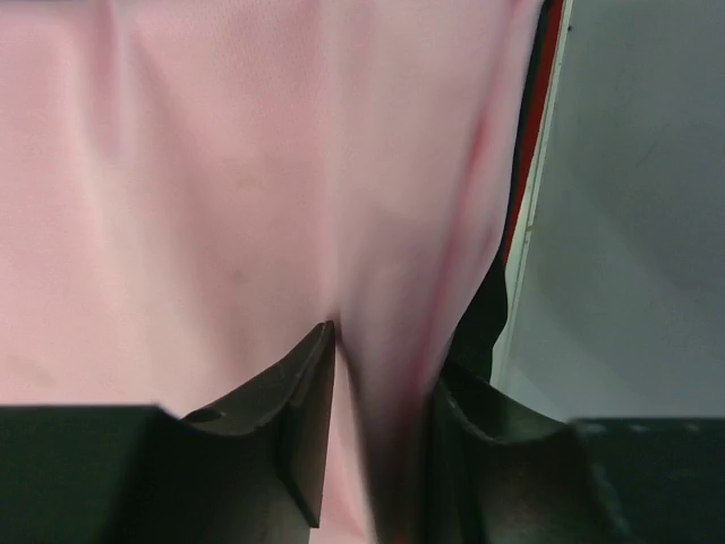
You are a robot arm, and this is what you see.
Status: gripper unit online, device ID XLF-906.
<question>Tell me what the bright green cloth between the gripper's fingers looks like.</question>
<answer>The cloth between the gripper's fingers is pale pink, not bright green.</answer>
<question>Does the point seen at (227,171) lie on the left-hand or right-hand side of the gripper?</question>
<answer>Left</answer>
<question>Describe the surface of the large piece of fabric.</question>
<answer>It is plain, with soft folds and creases running through it.</answer>
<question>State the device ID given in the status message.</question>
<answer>The device ID is XLF-906.</answer>
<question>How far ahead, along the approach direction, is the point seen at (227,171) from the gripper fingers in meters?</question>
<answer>0.042 m</answer>
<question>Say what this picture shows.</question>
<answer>A dark gripper is at a draped piece of pale pink fabric, with a plain grey surface and thin dark, red and whitish edges to the right.</answer>
